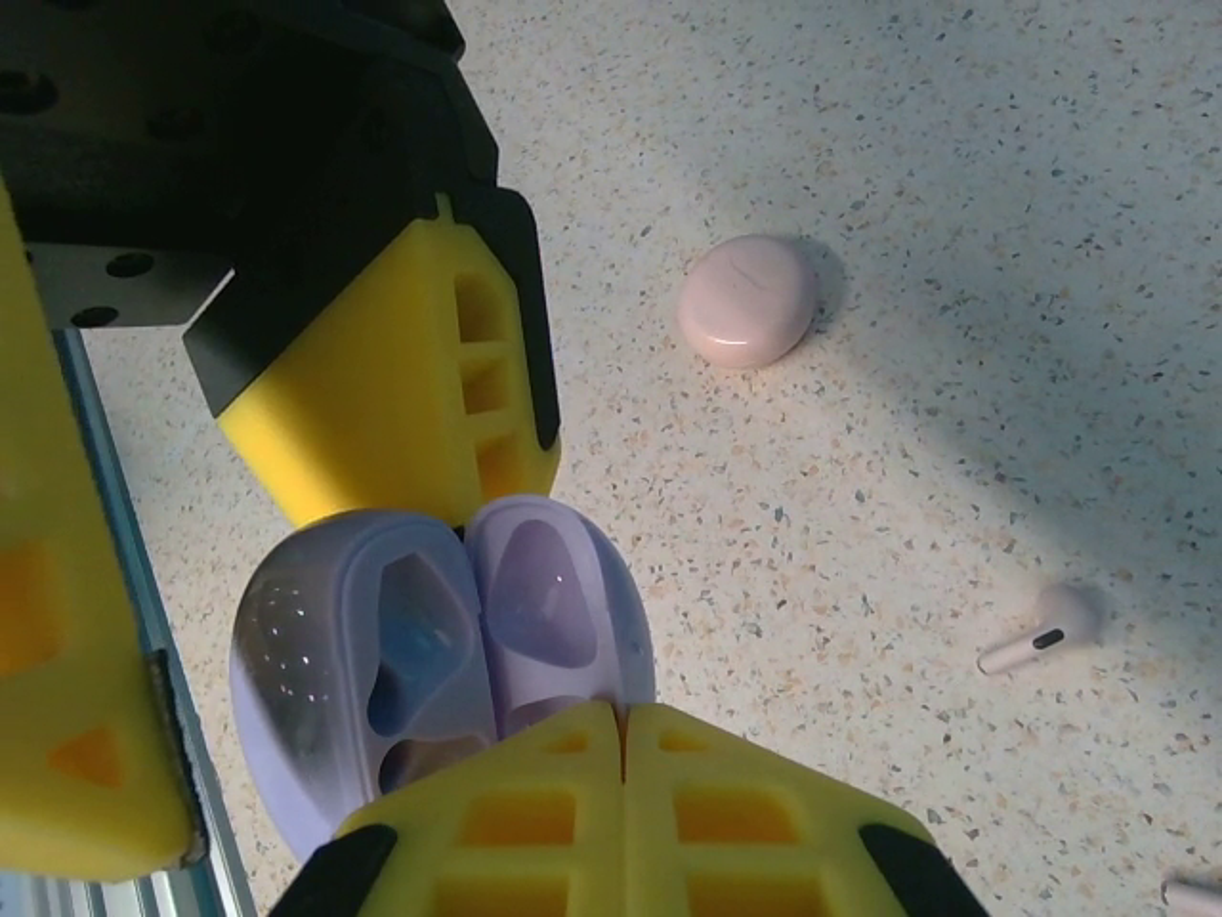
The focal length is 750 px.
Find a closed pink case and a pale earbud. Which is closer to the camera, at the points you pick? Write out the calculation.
Closed pink case: pixel (749, 298), depth ≈ 25.6 cm
Pale earbud: pixel (1041, 633), depth ≈ 19.5 cm
Depths: 19.5 < 25.6
Answer: pale earbud
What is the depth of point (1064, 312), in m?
0.228
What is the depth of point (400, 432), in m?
0.102
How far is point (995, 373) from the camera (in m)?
0.231
